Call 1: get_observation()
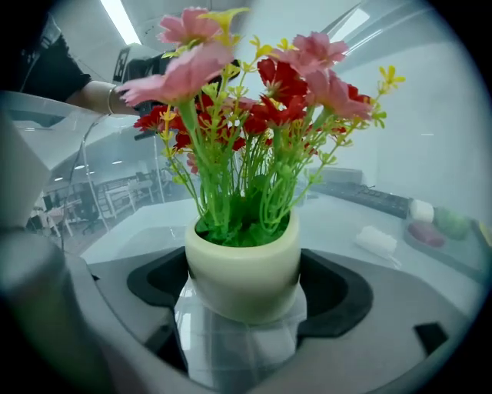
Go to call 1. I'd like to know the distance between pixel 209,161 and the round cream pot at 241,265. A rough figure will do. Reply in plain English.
Roughly 64 mm in a straight line.

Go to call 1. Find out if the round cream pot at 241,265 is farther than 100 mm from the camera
No

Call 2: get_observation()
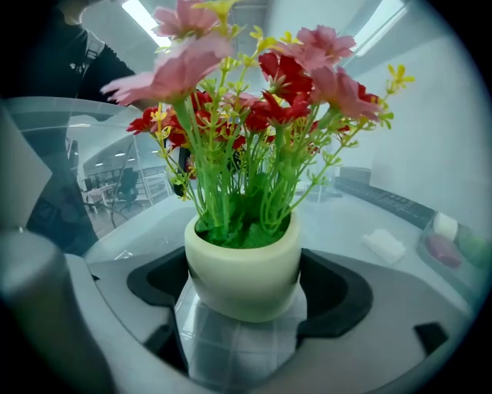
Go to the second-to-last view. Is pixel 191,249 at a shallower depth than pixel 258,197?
Yes

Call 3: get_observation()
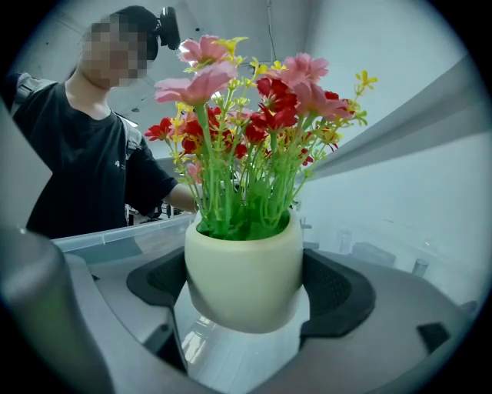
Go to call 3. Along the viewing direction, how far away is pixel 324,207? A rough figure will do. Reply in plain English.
The camera is 1218 mm from pixel 324,207.

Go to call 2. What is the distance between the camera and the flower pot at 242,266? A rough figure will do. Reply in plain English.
57 mm.

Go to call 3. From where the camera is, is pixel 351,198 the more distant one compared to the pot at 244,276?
Yes

